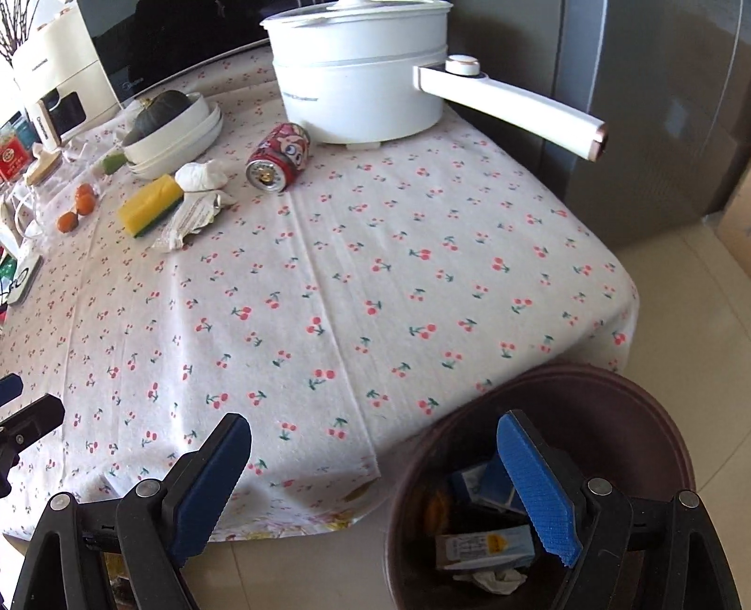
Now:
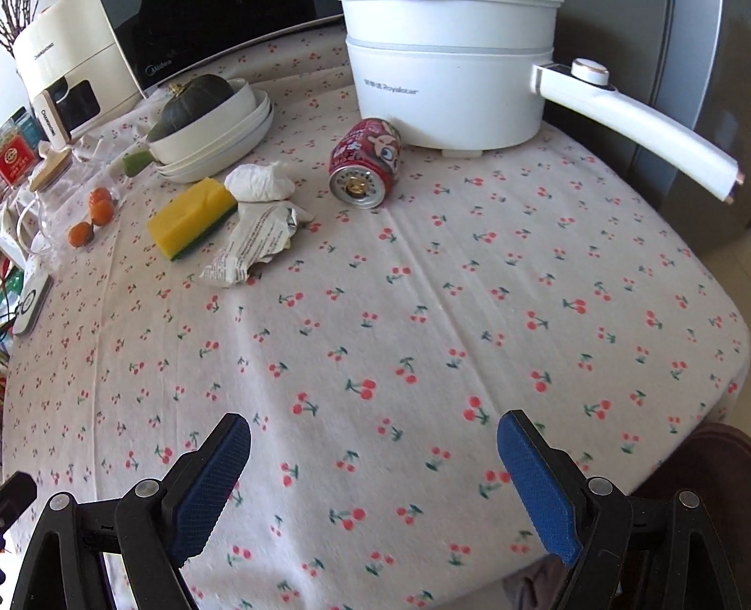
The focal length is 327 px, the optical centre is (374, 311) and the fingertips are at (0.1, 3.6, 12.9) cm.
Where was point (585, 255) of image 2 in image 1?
[444, 216]
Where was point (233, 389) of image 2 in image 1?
[163, 321]
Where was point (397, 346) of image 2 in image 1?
[270, 284]
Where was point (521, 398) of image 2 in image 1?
[354, 319]
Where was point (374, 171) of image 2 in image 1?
[276, 163]
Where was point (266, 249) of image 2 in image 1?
[197, 224]
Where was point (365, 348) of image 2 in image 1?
[249, 287]
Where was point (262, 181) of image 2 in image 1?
[199, 175]
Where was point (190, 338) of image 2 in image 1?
[141, 291]
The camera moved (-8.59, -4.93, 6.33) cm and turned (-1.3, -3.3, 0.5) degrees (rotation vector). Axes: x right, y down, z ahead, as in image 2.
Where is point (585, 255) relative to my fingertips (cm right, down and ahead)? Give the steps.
Match in image 1: (444, 216)
Lens distortion: too large to triangulate
Depth by eye ≈ 21.1 cm
Right of the camera ≈ 16.2 cm
Down from the camera ≈ -4.3 cm
Offset = (right, down, depth) - fingertips = (16.2, -4.3, 21.1) - (0.1, 3.6, 12.9) = (16.1, -7.9, 8.2) cm
Between the fingers? no
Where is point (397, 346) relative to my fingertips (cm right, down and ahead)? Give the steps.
Match in image 1: (270, 284)
Lens distortion: small
Corrected for the turn = (270, 284) rotated by (1.3, 3.3, -0.5) degrees = (290, 278)
Shift in x = 290 - 397 = -107 px
Pixels from centre = 290 - 374 = -84 px
Depth = (focal length · move right - pixels from centre · move ahead) / shift = (327 · (-8.59) - (-84) · 6.33) / (-107) = (-2808.93 - (-531.72)) / (-107) = -2277.21 / (-107) = 21.3 cm
Right of the camera = (x - centre x) · depth / focal length = (397 - 374) · 21.3 / 327 = 1.5 cm
Down from the camera = (y - centre y) · depth / focal length = (346 - 311) · 21.3 / 327 = 2.3 cm
Offset = (right, down, depth) - fingertips = (1.5, 2.3, 21.3) - (0.1, 3.6, 12.9) = (1.4, -1.3, 8.4) cm
Between the fingers? no
